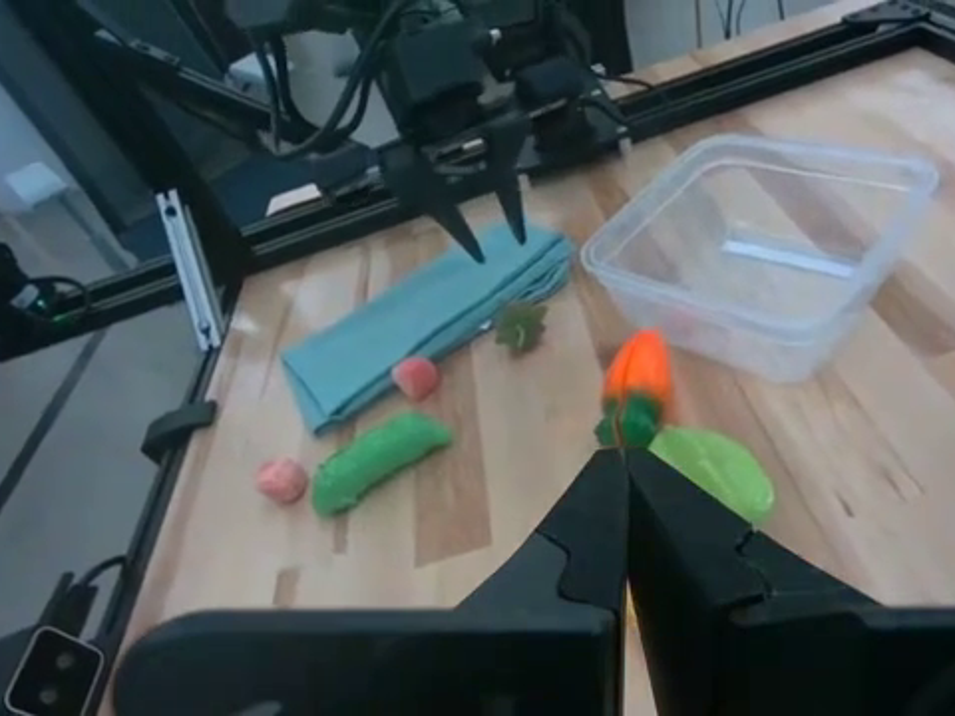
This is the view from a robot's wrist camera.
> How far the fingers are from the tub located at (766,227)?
42.0 centimetres.
